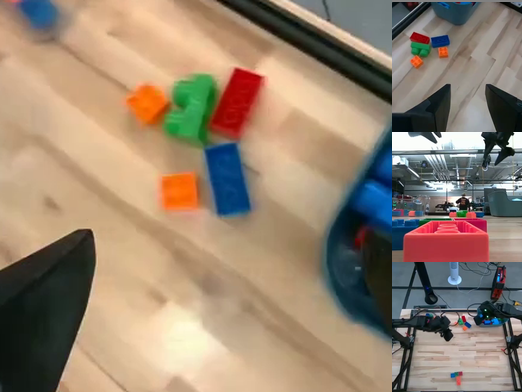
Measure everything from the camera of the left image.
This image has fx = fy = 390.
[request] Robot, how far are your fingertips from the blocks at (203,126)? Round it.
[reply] Distance from the fingertips to the blocks at (203,126): 26 cm.
